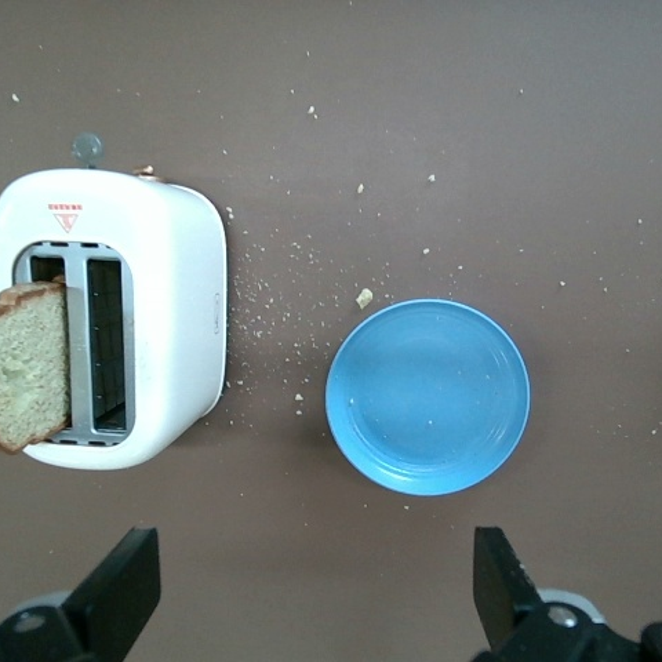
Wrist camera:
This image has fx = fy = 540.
If a robot misplaced the slice at pixel (11, 345) onto the toaster at pixel (134, 244)'s location, which direction in the image fixes it, left or right?
[a] right [b] left
b
Would pushing the slice at pixel (11, 345) toward the toaster at pixel (134, 244) send it rightward in this image?
[a] yes [b] no
a
Could the robot's hand more easily wrap fully around the slice at pixel (11, 345) than around the blue plate at pixel (428, 396)?
[a] no [b] yes
b
Is it a mistake to try to cover the blue plate at pixel (428, 396) with a cloth cut exactly to the outline of the slice at pixel (11, 345)?
[a] no [b] yes
b
